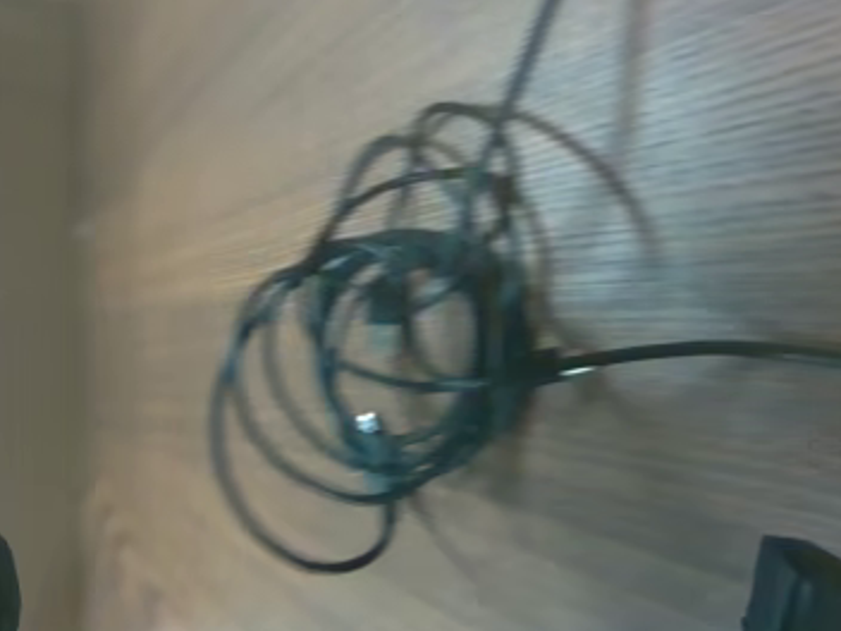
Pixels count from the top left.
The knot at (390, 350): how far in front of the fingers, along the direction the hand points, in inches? 8.0
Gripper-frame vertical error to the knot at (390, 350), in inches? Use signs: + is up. -3.2
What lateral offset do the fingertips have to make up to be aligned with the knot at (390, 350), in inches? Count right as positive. -0.1
